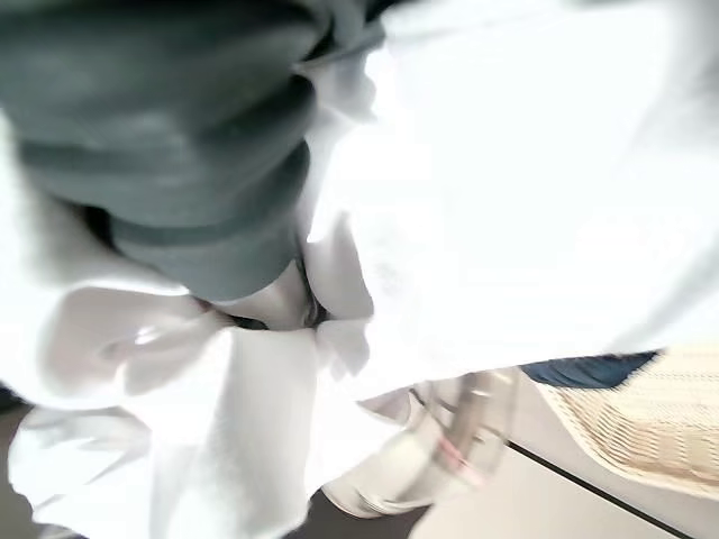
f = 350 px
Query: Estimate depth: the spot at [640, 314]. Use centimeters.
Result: roughly 9.8 centimeters
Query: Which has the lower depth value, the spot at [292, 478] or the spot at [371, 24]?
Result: the spot at [371, 24]
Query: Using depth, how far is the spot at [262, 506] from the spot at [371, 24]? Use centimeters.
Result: roughly 11.3 centimeters
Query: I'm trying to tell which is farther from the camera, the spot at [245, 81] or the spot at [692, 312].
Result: the spot at [692, 312]
